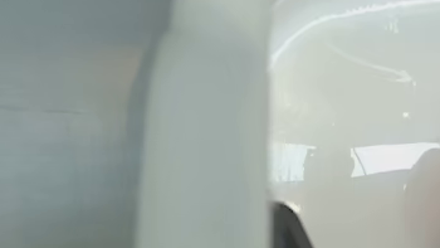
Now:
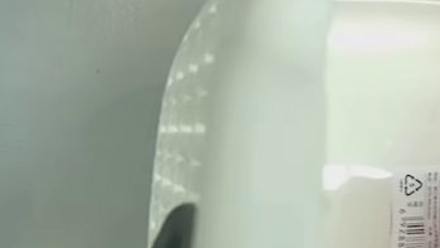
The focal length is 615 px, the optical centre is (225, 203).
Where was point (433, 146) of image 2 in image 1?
out of view
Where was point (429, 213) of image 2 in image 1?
out of view
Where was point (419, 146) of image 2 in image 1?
out of view
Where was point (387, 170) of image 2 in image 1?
out of view
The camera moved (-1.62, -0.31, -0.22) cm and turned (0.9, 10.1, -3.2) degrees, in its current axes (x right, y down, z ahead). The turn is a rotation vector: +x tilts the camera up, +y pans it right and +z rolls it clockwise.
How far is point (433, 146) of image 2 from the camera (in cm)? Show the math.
Match in image 1: out of view, so can't triangulate
Estimated depth ≈ 25.0 cm
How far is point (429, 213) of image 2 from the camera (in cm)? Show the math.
Match in image 1: out of view, so can't triangulate
Estimated depth ≈ 25.3 cm
